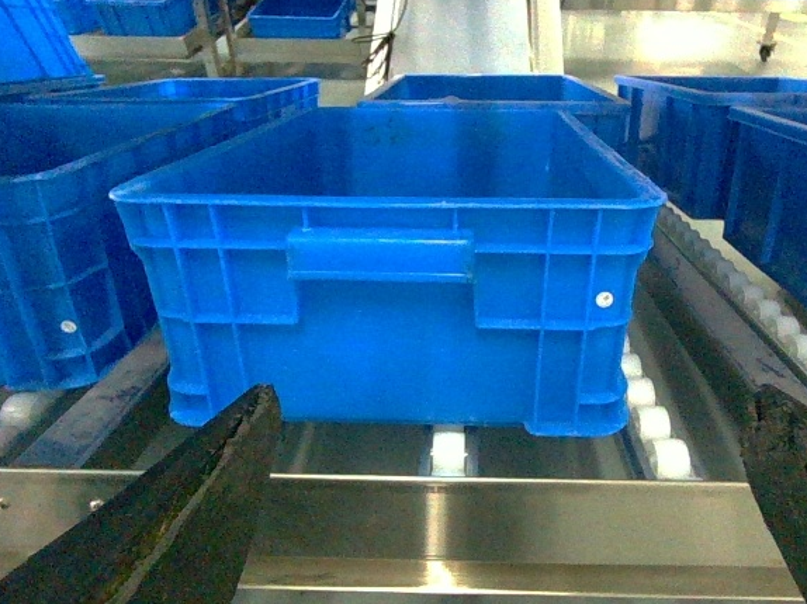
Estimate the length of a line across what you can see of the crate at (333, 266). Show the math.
Real size ≈ 28.9 cm
Edge pixels: (143, 261), (635, 275)
Size in pixels = √((635 - 143)² + (275 - 261)²) = 492 px
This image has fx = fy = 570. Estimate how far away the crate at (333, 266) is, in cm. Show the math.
Distance from the camera = focal length × real size / size in pixels = 570 × 28.9 / 492 = 33.5 cm
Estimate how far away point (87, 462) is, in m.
0.333
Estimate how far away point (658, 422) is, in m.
0.404
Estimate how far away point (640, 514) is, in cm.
32.5
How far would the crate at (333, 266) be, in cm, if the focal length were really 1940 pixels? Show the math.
Distance from the camera = focal length × real size / size in pixels = 1940 × 28.9 / 492 = 114.0 cm
